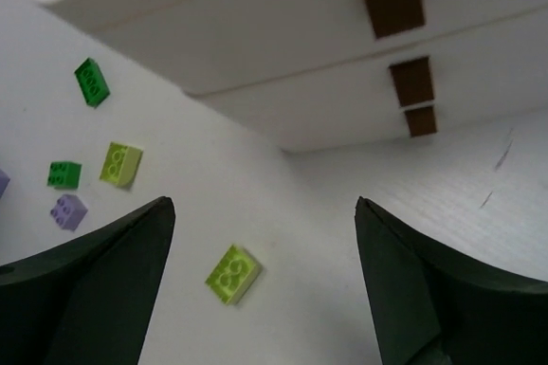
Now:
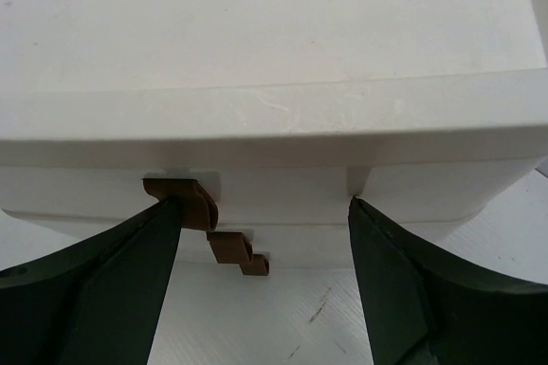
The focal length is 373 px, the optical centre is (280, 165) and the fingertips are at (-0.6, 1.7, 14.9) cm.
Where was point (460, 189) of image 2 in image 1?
out of view
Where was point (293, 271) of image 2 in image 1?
[465, 123]
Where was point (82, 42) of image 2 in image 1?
out of view
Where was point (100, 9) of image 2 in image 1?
out of view
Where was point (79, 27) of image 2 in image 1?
out of view
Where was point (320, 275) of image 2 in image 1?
[498, 119]
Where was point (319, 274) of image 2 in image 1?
[497, 118]
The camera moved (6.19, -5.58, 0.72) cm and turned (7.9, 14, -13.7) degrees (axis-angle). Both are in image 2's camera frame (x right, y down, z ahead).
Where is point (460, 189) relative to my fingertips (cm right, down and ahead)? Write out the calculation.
Match in image 1: out of view, so can't triangulate
Depth by eye ≈ 13.8 cm
Right of the camera = (x - centre x) × depth / focal length = (460 - 280) × 13.8 / 373 = 6.7 cm
Down from the camera = (y - centre y) × depth / focal length = (189 - 165) × 13.8 / 373 = 0.9 cm
From the fingertips = (right, down, depth) - fingertips = (6.7, 0.9, 13.8) - (-0.6, 1.7, 14.9) = (7.3, -0.8, -1.1) cm
Between the fingers? no
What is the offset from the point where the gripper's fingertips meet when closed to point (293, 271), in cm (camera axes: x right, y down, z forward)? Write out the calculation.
Match in image 1: (465, 123)
Lens distortion: small
Without the rotation = (465, 123) rotated by (-7.9, -14, 13.7) degrees = (361, 207)
Disparity in x = 361 - 293 = 68 px
Pixels from centre = 361 - 280 = 81 px
Depth = (focal length × move right - pixels from centre × move ahead) / disparity = (373 × 6.19 - 81 × 0.72) / 68 = (2308.87 - 58.32) / 68 = 2250.55 / 68 = 33.1 cm
Right of the camera = (x - centre x) × depth / focal length = (293 - 280) × 33.1 / 373 = 1.2 cm
Down from the camera = (y - centre y) × depth / focal length = (271 - 165) × 33.1 / 373 = 9.4 cm
From the fingertips = (right, down, depth) - fingertips = (1.2, 9.4, 33.1) - (-0.6, 1.7, 14.9) = (1.8, 7.7, 18.2) cm
Between the fingers? no
